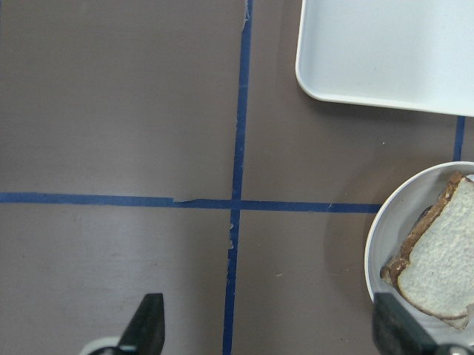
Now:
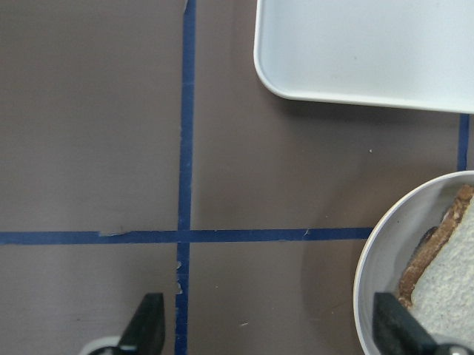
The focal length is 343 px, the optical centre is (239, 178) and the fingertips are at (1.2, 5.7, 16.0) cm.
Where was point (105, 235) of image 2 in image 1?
[178, 201]
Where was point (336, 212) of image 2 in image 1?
[354, 191]
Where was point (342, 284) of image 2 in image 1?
[356, 248]
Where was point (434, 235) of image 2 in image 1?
[430, 211]
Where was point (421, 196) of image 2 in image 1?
[422, 180]
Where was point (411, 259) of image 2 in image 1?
[411, 230]
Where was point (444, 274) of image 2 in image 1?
[435, 241]
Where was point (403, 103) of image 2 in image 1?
[412, 106]
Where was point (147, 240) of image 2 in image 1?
[209, 206]
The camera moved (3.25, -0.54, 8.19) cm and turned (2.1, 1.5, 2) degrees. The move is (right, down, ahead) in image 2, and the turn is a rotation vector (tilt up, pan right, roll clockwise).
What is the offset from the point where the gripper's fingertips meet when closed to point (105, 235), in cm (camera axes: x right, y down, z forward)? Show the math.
In image 1: (178, 201)
Lens distortion: small
Corrected for the turn = (178, 201) rotated by (-2.1, -1.5, -2) degrees = (170, 216)
Parallax in x = 170 − 105 = 65 px
Pixels from centre = 170 − 239 = -69 px
Depth = (focal length × move right − pixels from centre × move ahead) ÷ parallax = (343 × 3.25 − (-69) × 8.19) ÷ 65 = (1114.75 − (-565.11)) ÷ 65 = 1679.86 ÷ 65 = 25.8 cm
Right of the camera = (x − centre x) × depth ÷ focal length = (105 − 239) × 25.8 ÷ 343 = -10.1 cm
Down from the camera = (y − centre y) × depth ÷ focal length = (235 − 178) × 25.8 ÷ 343 = 4.3 cm
From the fingertips = (right, down, depth) − fingertips = (-10.1, 4.3, 25.8) − (1.2, 5.7, 16.0) = (-11.3, -1.4, 9.8) cm
Between the fingers? no
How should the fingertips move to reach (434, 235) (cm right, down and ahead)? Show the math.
In image 1: (430, 211)
Lens distortion: small
Corrected for the turn = (430, 211) rotated by (-2.1, -1.5, -2) degrees = (420, 217)
Parallax in y = 217 − 235 = -18 px
Pixels from centre = 217 − 178 = 39 px
Depth = (focal length × move down − pixels from centre × move ahead) ÷ parallax = (343 × (-0.54) − 39 × 8.19) ÷ (-18) = (-185.22 − 319.41) ÷ (-18) = -504.63 ÷ (-18) = 28.0 cm
Right of the camera = (x − centre x) × depth ÷ focal length = (434 − 239) × 28.0 ÷ 343 = 15.9 cm
Down from the camera = (y − centre y) × depth ÷ focal length = (235 − 178) × 28.0 ÷ 343 = 4.7 cm
From the fingertips = (right, down, depth) − fingertips = (15.9, 4.7, 28.0) − (1.2, 5.7, 16.0) = (14.7, -1.0, 12.0) cm
Between the fingers? no
